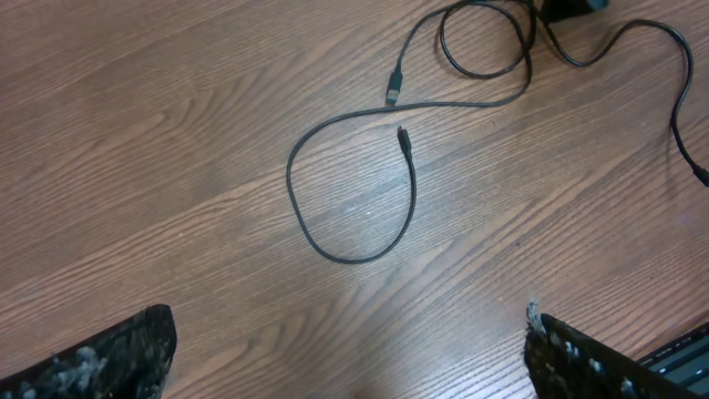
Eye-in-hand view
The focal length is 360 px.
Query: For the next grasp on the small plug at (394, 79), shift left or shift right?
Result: Right.
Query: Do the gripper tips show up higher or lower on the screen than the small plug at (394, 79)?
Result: Lower.
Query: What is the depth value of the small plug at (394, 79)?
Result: ~43.0 centimeters.
